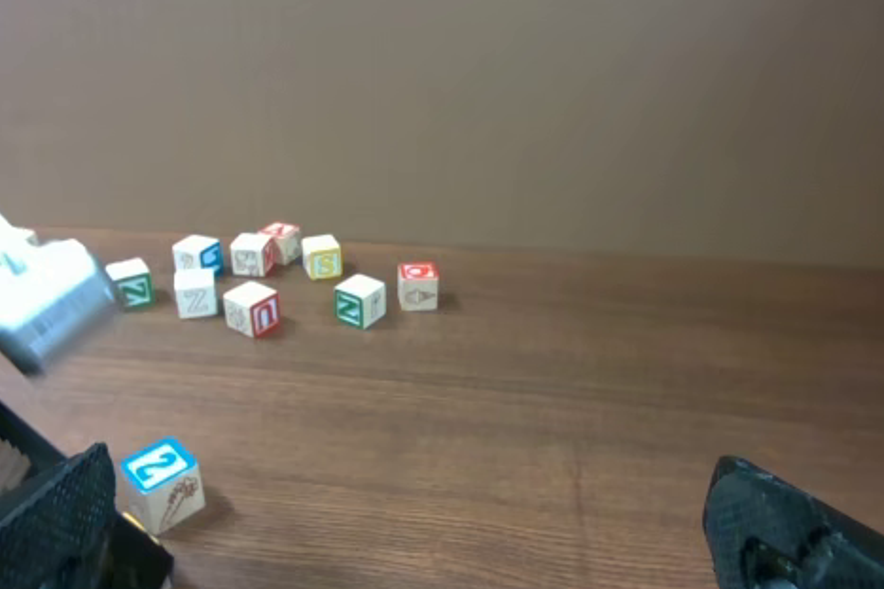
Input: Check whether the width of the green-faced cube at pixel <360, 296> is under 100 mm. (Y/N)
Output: Y.
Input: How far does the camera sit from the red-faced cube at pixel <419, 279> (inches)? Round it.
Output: Approximately 20 in.
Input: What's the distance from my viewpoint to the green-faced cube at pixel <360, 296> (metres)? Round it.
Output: Approximately 0.48 m.
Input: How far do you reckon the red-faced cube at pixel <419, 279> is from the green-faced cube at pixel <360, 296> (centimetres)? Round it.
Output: Approximately 5 cm.
